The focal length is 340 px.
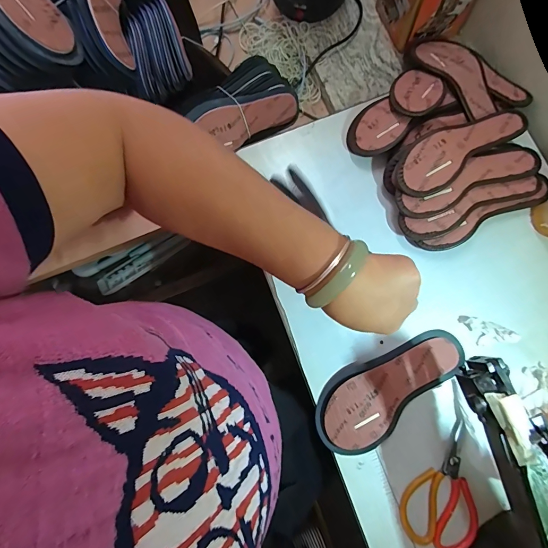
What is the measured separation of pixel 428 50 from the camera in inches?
24.27

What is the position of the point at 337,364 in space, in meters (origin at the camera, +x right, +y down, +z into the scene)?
(0.104, 0.147, 0.554)

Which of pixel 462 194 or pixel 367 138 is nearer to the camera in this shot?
pixel 462 194

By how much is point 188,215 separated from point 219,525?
217mm

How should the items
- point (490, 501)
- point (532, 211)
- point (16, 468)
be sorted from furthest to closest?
point (532, 211)
point (490, 501)
point (16, 468)

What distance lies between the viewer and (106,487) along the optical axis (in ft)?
0.53

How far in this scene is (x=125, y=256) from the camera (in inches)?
41.79

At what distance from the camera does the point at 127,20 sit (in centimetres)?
57.3

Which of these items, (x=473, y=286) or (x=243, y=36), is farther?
(x=243, y=36)

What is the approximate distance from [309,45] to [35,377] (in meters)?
0.76

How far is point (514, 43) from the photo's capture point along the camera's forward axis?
23.75 inches

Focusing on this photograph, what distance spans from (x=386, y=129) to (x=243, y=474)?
561mm

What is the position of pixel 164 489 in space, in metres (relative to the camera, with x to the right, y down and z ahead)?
(-0.064, 0.125, 0.197)

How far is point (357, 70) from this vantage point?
2.230 feet

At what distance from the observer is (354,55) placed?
26.94 inches

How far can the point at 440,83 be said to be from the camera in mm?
584

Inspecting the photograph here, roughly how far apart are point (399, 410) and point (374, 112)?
1.648 feet

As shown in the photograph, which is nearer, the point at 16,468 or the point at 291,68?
the point at 16,468

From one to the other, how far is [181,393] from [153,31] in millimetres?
624

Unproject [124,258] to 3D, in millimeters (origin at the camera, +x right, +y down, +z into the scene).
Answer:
(-468, -47, 1062)

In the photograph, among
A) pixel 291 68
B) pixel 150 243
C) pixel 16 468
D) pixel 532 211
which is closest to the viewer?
pixel 16 468

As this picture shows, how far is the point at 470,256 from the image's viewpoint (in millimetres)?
563

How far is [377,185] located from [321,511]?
1.09m
